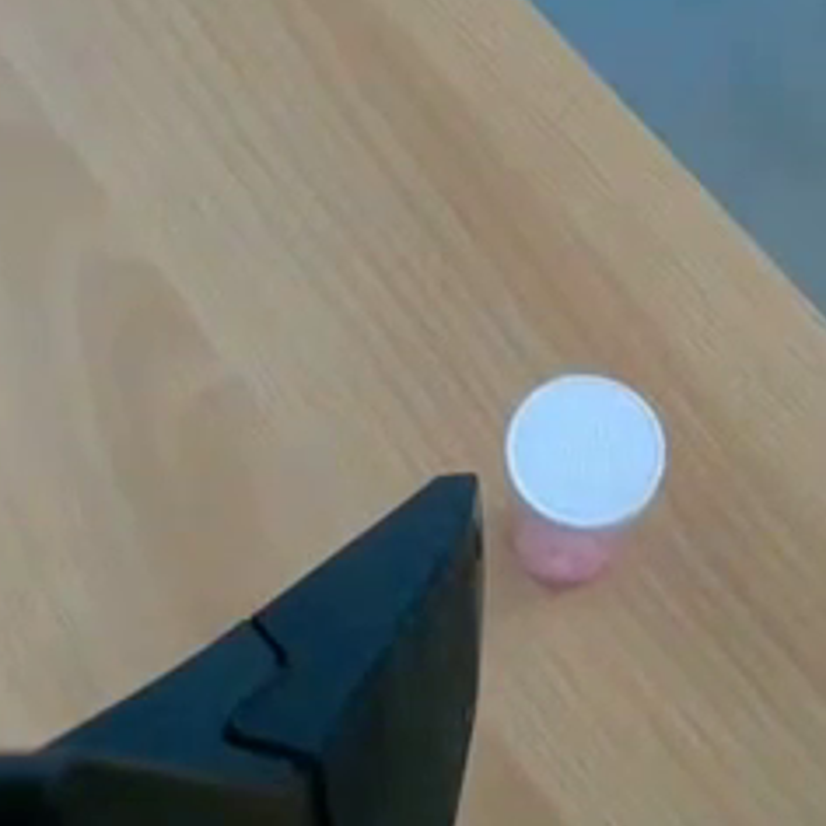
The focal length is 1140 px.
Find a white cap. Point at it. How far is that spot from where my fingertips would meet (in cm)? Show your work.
Where the fingertips would meet: at (695, 517), depth ≈ 10.9 cm
White cap: at (586, 446), depth ≈ 18.5 cm
Ahead = object depth − fingertip depth = 18.5 − 10.9 = 7.6 cm
Right of the fingertips ≈ -1.0 cm
Down from the fingertips ≈ 0.1 cm
Distance = √(ahead² + right² + down²) = √(7.6² + (-1.0)² + 0.1²) = 7.7 cm
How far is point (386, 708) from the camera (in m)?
0.07
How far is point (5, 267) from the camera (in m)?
0.26
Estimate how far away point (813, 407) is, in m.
0.26
